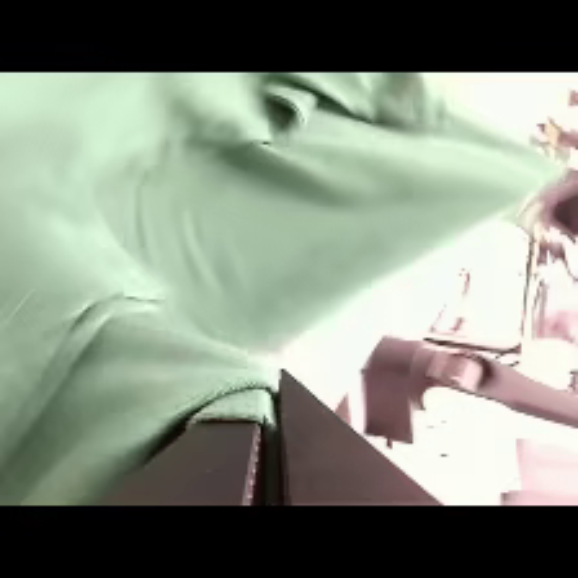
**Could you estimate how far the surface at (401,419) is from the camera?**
about 31.9 inches

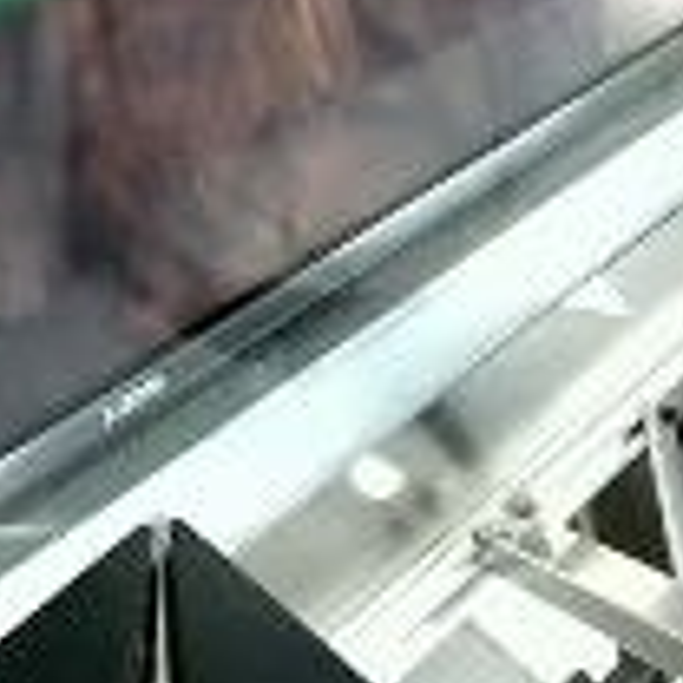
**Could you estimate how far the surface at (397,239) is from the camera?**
about 23.5 inches

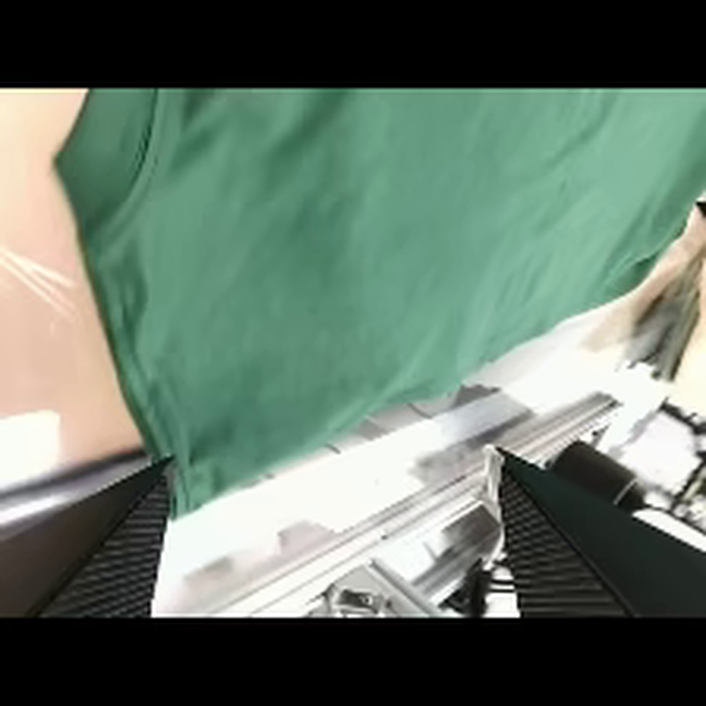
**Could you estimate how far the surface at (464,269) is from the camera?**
about 16.5 inches

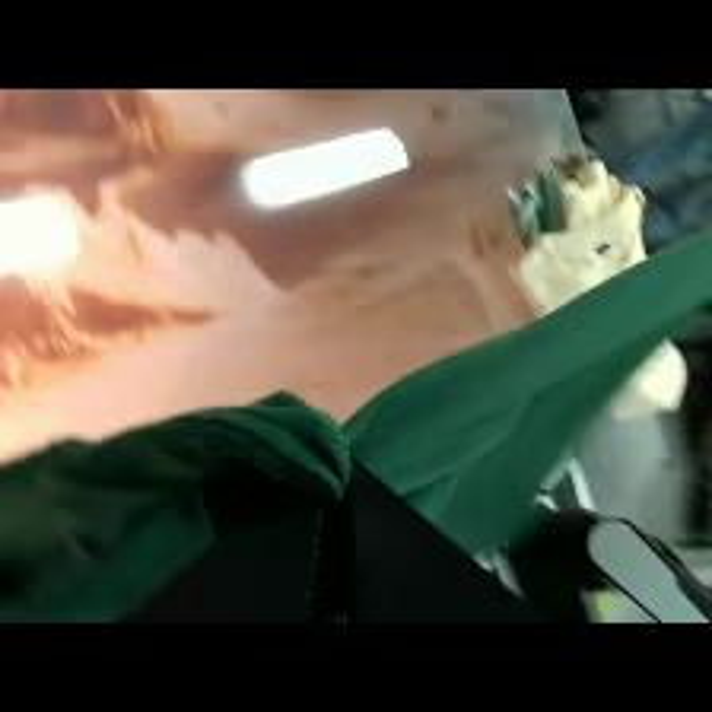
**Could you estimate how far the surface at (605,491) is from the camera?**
about 41.8 inches

